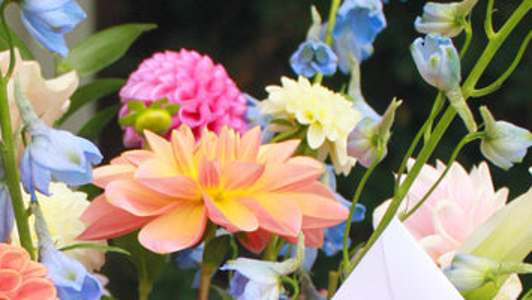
Next: overall length of the orange dahlia at 212,191. Give it in centimeters.

around 11.1 cm

